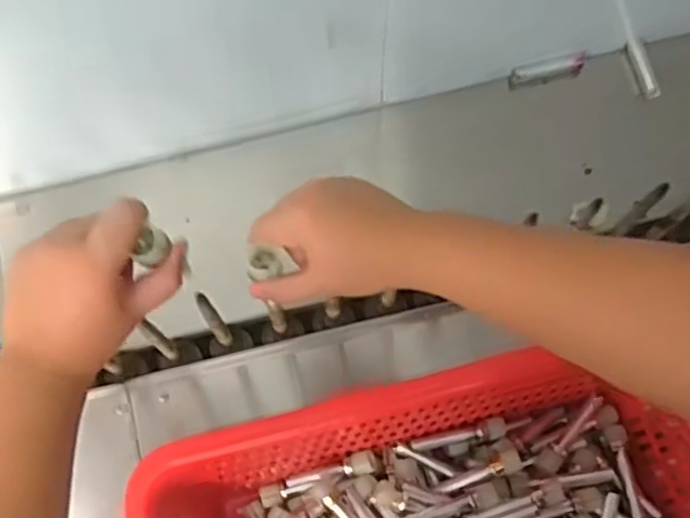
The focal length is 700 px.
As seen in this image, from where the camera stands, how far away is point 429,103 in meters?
0.762

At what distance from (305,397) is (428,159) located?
0.281m

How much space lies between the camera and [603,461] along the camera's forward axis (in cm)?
69.2

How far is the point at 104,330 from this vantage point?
402 mm

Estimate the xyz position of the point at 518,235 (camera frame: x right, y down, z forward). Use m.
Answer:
(0.100, -0.011, 0.422)

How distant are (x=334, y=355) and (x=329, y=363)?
0.42 inches

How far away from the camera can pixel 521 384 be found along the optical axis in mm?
665

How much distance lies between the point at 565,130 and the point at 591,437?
1.011 feet

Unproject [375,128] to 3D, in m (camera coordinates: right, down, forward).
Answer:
(0.030, -0.129, 0.771)

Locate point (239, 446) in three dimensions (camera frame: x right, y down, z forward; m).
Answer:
(-0.099, 0.174, 0.631)

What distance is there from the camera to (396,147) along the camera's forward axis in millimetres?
774

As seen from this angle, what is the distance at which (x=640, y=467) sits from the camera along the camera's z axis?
703mm

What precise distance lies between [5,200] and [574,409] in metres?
0.608

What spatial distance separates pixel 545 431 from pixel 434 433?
12.0 cm

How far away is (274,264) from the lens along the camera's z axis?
0.483m

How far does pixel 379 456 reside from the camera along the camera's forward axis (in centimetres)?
70.1

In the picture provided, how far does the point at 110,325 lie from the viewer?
0.406 metres
